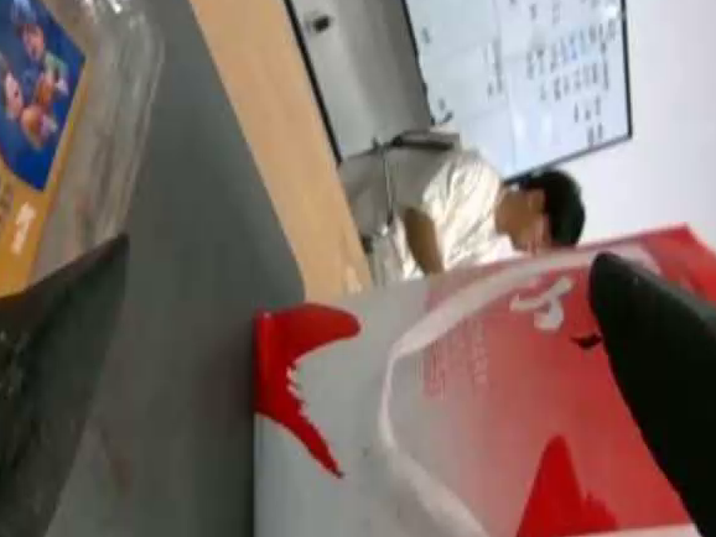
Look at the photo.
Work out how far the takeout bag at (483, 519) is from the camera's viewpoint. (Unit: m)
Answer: 0.267 metres
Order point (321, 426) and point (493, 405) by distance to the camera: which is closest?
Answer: point (493, 405)
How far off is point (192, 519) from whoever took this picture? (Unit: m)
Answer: 0.299 metres
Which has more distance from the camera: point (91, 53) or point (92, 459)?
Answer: point (91, 53)
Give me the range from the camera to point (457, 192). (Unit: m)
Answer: 2.402 metres
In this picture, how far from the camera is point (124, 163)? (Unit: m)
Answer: 0.293 metres
